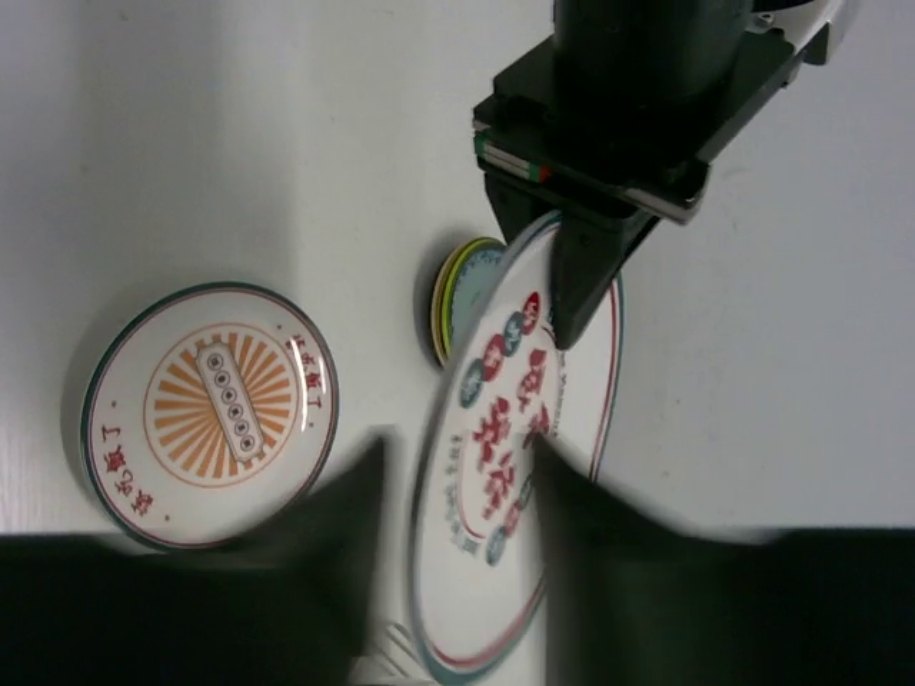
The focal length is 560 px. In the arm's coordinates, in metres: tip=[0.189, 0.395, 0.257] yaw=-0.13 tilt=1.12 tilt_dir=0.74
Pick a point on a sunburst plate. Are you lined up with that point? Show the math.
Sunburst plate: at (210, 415)
Spot straight below the gripper: (76, 369)
Error right in the picture ≈ 0.077 m
Error up in the picture ≈ -0.037 m
Picture right, in the arm's axes = (cos(yaw), sin(yaw)) = (cos(-0.13), sin(-0.13)) = (0.992, -0.130)
Picture up, in the arm's axes = (-sin(yaw), cos(yaw)) = (0.130, 0.992)
Move = error right × picture right + error up × picture up = 0.077 × (0.992, -0.130) + (-0.037) × (0.130, 0.992) = (0.072, -0.047) m
Target = tip + move = (0.189, 0.395) + (0.072, -0.047) = (0.261, 0.348) m
Length of the move = √(0.072² + (-0.047)²) = 0.086 m
Lined up (within 0.02 m)? 0.086 ≥ 0.02, so no
